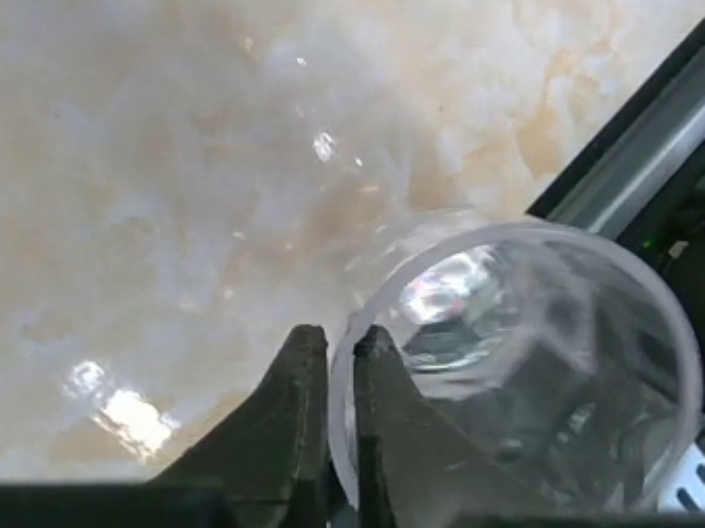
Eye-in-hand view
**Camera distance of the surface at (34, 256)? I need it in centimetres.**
17.6

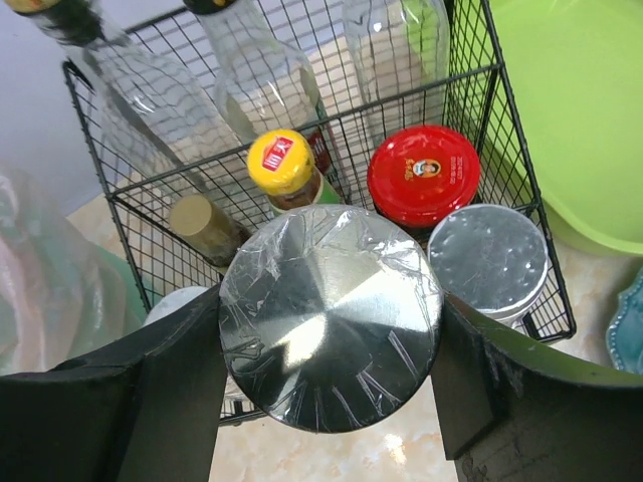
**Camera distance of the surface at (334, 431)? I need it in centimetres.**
11.2

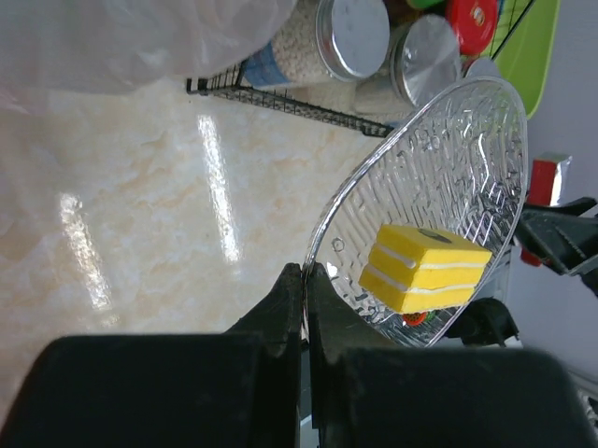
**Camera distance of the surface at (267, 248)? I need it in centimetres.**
45.6

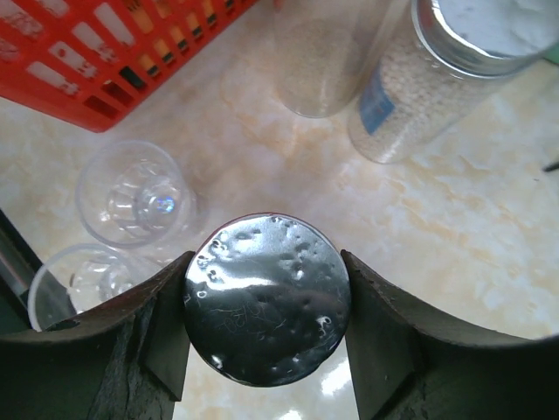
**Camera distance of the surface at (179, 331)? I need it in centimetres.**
11.0

